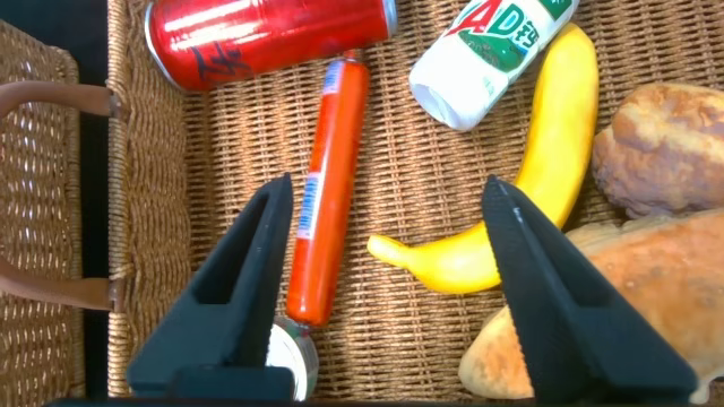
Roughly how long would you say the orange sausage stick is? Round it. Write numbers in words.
Seventeen centimetres.
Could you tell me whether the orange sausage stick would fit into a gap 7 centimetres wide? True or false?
True.
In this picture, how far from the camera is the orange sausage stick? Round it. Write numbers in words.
Twenty-two centimetres.
